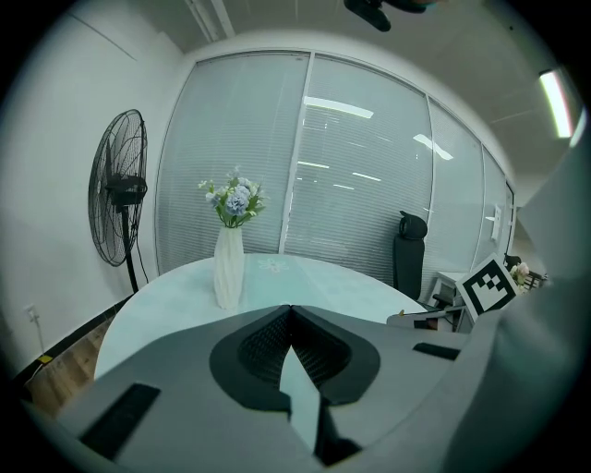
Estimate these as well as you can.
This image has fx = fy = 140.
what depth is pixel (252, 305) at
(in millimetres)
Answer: I'd estimate 359 millimetres.
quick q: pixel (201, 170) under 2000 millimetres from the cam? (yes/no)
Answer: Yes.
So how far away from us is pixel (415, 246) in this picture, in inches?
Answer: About 31.0 inches.
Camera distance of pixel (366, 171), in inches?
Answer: 31.9 inches, roughly.
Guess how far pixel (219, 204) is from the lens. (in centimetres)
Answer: Depth: 24.3 centimetres.
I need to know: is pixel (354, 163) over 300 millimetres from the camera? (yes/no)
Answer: Yes.
